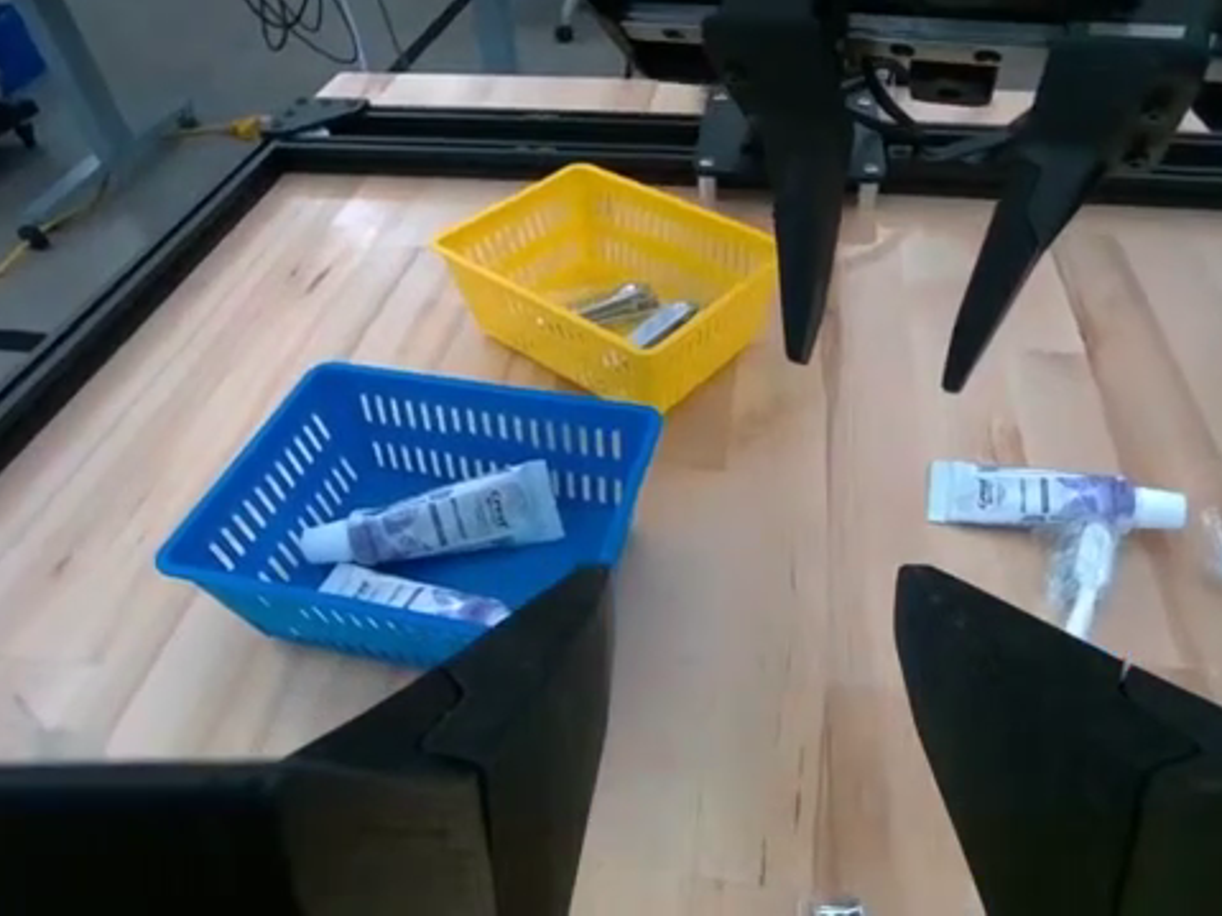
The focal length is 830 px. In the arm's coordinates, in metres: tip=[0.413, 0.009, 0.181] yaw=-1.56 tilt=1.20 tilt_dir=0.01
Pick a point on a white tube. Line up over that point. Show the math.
White tube: at (488, 511)
Where the gripper would land: below the image
Offset right in the image ≈ -0.091 m
Offset up in the image ≈ 0.169 m
Image right, in the arm's axes = (cos(yaw), sin(yaw)) = (cos(-1.56), sin(-1.56)) = (0.011, -1.000)
Image up, in the arm's axes = (-sin(yaw), cos(yaw)) = (1.000, 0.011)
Move = offset right * image right + offset up * image up = -0.091 * (0.011, -1.000) + 0.169 * (1.000, 0.011) = (0.168, 0.093) m
Target = tip + move = (0.413, 0.009) + (0.168, 0.093) = (0.581, 0.102) m
Length of the move = sqrt(0.168^2 + 0.093^2) = 0.192 m
Lined up before moving (within 0.02 m)? 0.192 >= 0.02, so no
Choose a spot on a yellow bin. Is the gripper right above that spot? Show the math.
Yellow bin: at (590, 230)
Where the gripper would land: below the image
Offset right in the image ≈ -0.067 m
Offset up in the image ≈ 0.383 m
Image right, in the arm's axes = (cos(yaw), sin(yaw)) = (cos(-1.56), sin(-1.56)) = (0.011, -1.000)
Image up, in the arm's axes = (-sin(yaw), cos(yaw)) = (1.000, 0.011)
Move = offset right * image right + offset up * image up = -0.067 * (0.011, -1.000) + 0.383 * (1.000, 0.011) = (0.382, 0.071) m
Target = tip + move = (0.413, 0.009) + (0.382, 0.071) = (0.795, 0.080) m
Length of the move = sqrt(0.382^2 + 0.071^2) = 0.389 m
Lined up (within 0.02 m)? 0.389 >= 0.02, so no
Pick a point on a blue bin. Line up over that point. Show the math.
Blue bin: at (376, 435)
Where the gripper would land: below the image
Offset right in the image ≈ -0.148 m
Offset up in the image ≈ 0.212 m
Image right, in the arm's axes = (cos(yaw), sin(yaw)) = (cos(-1.56), sin(-1.56)) = (0.011, -1.000)
Image up, in the arm's axes = (-sin(yaw), cos(yaw)) = (1.000, 0.011)
Move = offset right * image right + offset up * image up = -0.148 * (0.011, -1.000) + 0.212 * (1.000, 0.011) = (0.210, 0.150) m
Target = tip + move = (0.413, 0.009) + (0.210, 0.150) = (0.623, 0.159) m
Length of the move = sqrt(0.210^2 + 0.150^2) = 0.258 m
Lined up before moving (within 0.02 m)? 0.258 >= 0.02, so no
